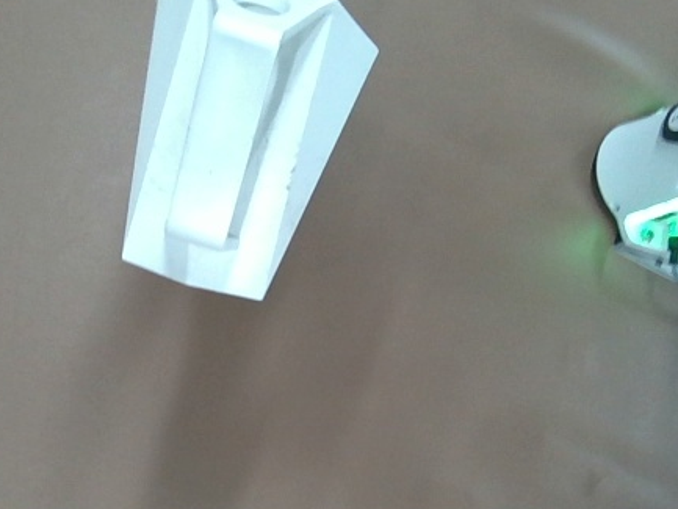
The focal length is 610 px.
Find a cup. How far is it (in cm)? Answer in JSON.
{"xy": [246, 126], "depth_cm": 23.7}
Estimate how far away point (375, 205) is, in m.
0.665
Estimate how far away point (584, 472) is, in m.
0.670
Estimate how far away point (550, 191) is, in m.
0.716
